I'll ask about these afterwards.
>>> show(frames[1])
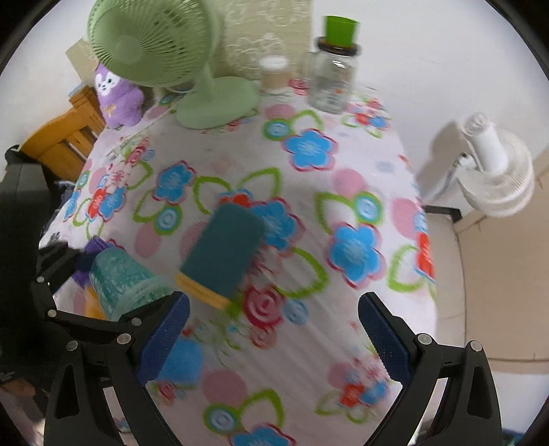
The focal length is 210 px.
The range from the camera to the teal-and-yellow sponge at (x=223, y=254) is 8.3 in.
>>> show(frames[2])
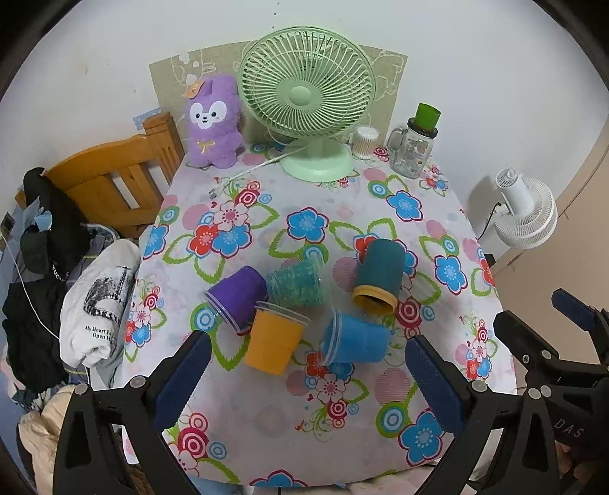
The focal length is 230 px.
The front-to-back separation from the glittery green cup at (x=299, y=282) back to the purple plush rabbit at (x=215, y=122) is 4.2 in.
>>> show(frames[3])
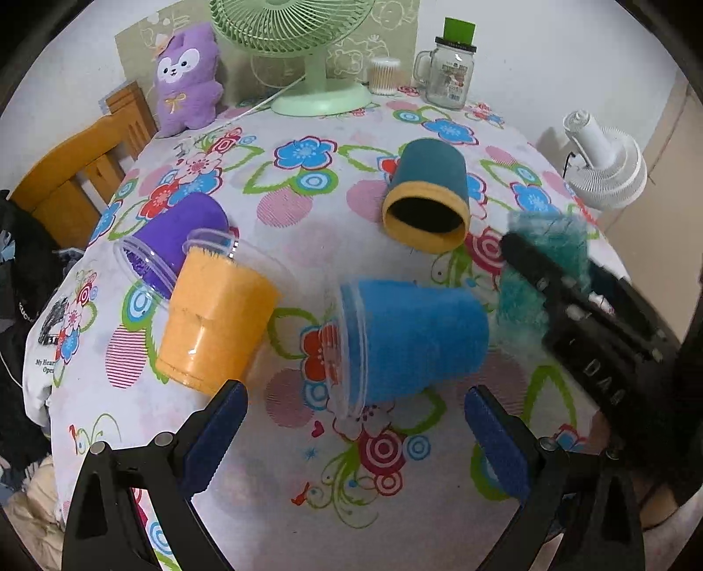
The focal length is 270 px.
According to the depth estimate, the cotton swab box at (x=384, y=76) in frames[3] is 14.1 in from the camera.
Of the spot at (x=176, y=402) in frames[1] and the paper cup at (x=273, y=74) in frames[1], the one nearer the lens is the spot at (x=176, y=402) in frames[1].
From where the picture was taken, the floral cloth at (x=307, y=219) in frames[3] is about 9.0 in away.
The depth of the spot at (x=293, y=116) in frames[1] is 13.4 in.
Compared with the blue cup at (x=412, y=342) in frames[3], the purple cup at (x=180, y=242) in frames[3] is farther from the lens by 1.5 in.
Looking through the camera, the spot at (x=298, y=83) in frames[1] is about 15.0 in away.
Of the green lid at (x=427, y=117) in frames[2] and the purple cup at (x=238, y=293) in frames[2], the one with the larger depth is the green lid.
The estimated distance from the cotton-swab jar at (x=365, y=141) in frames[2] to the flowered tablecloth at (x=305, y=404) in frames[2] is 21.7 in.
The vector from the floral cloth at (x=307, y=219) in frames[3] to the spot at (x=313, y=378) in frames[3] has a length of 5.4 in.
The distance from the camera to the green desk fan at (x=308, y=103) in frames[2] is 11.4 in.
